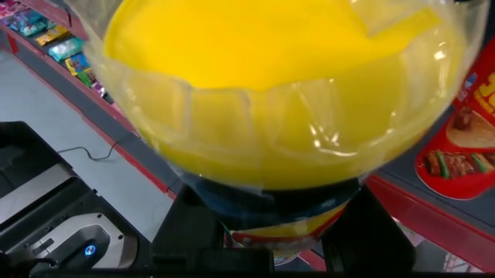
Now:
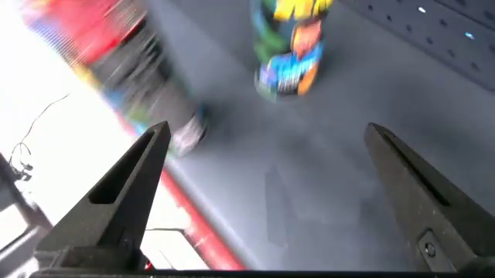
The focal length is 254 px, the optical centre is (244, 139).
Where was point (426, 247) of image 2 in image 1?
on the gripper
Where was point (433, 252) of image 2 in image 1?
on the gripper
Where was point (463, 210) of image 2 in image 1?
on the gripper
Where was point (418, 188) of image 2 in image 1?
on the gripper
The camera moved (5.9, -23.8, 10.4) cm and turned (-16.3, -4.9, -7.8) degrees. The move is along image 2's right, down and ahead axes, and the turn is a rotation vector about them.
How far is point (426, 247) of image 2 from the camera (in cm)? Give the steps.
Match in image 1: it moves with the camera, so can't triangulate
Estimated depth ≈ 8.1 cm
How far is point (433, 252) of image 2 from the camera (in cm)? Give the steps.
Match in image 1: it moves with the camera, so can't triangulate
Estimated depth ≈ 7.8 cm
